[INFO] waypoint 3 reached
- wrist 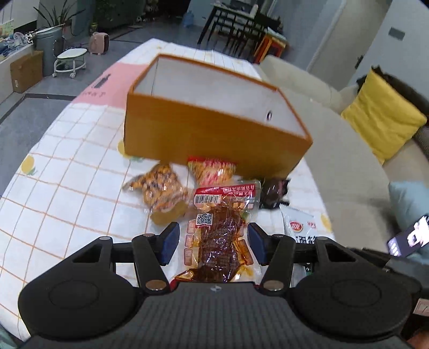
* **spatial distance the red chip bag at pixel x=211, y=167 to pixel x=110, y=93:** 32.4cm
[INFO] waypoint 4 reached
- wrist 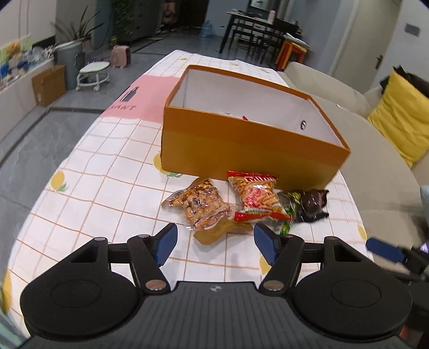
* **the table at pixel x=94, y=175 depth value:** 27.4cm
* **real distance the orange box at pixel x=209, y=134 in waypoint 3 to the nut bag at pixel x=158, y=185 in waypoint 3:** 10.0cm
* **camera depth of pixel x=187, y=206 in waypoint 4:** 25.5cm
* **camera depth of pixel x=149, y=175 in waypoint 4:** 30.0cm
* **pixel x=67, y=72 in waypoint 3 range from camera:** 107.6cm
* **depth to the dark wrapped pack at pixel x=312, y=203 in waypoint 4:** 29.5cm
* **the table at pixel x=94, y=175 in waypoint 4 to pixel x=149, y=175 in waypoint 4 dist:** 9.3cm
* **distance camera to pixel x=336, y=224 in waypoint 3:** 38.9cm
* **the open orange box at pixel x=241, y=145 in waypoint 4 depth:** 26.8cm
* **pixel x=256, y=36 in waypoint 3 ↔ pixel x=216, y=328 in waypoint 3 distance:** 365.7cm
